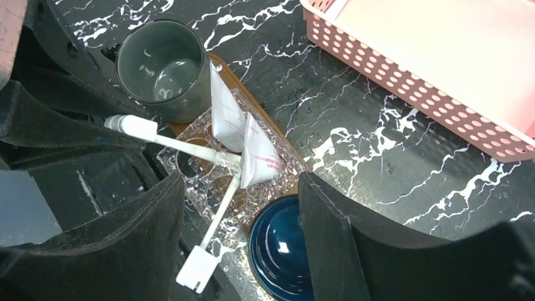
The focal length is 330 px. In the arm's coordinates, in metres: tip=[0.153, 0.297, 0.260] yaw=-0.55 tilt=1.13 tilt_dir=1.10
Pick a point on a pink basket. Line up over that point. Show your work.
Pink basket: at (445, 25)
Spot straight below the gripper: (250, 190)
Offset right in the picture ≈ 0.223 m
Offset up in the picture ≈ 0.211 m
Picture right, in the arm's axes = (cos(yaw), sin(yaw)) = (cos(-0.55), sin(-0.55)) = (0.853, -0.523)
Picture up, in the arm's axes = (-sin(yaw), cos(yaw)) = (0.523, 0.853)
Move = offset right × picture right + offset up × picture up = 0.223 × (0.853, -0.523) + 0.211 × (0.523, 0.853) = (0.301, 0.063) m
Target = tip + move = (0.153, 0.297) + (0.301, 0.063) = (0.454, 0.360) m
Distance to move = √(0.301² + 0.063²) = 0.308 m
Already lined up (within 0.02 m)? 0.308 ≥ 0.02, so no
